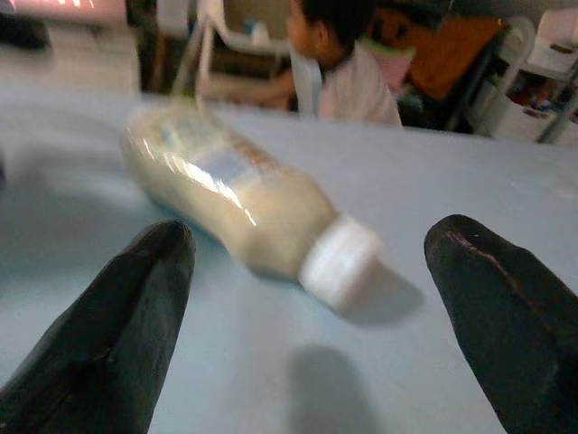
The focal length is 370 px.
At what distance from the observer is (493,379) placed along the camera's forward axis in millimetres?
75

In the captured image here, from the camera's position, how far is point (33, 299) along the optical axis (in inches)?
6.03

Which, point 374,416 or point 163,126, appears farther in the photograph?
point 163,126

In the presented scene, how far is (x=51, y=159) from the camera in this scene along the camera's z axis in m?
0.227

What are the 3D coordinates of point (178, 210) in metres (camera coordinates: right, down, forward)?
(-0.058, -0.002, 0.193)

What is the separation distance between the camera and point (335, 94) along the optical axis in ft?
2.886

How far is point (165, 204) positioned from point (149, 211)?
1.1 centimetres

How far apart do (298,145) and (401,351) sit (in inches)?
7.43

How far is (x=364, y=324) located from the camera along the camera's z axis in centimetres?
17.5

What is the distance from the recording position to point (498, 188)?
1.064 ft

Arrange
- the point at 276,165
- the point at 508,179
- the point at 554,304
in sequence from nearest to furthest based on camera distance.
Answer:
the point at 554,304, the point at 276,165, the point at 508,179

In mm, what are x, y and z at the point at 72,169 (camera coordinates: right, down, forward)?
(-131, -27, 223)

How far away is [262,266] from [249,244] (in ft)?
0.046

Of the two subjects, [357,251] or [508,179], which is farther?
[508,179]

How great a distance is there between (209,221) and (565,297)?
5.46 inches

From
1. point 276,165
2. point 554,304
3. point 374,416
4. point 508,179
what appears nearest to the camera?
point 554,304

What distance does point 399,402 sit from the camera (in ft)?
0.483

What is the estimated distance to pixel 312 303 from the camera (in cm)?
17.9

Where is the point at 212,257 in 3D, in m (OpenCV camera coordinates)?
(-0.039, 0.023, 0.190)

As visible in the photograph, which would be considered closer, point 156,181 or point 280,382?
point 280,382

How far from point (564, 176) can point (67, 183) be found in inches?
17.81

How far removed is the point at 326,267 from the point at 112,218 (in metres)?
0.120

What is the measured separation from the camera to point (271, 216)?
159mm
